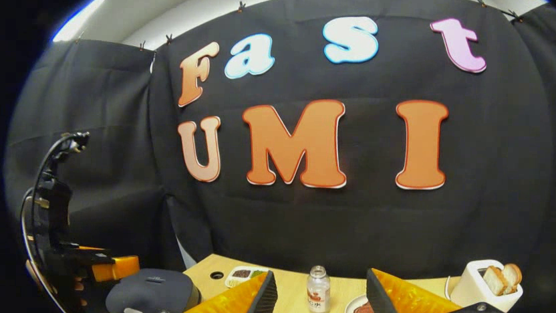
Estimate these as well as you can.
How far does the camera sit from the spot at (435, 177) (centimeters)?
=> approx. 52.0 cm
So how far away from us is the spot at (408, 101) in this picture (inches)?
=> approx. 21.5 in
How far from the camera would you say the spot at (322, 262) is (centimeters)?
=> approx. 68.7 cm
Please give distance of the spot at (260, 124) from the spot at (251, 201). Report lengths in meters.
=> approx. 0.323 m
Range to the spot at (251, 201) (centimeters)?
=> approx. 78.9 cm
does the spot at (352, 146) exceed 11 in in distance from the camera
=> yes
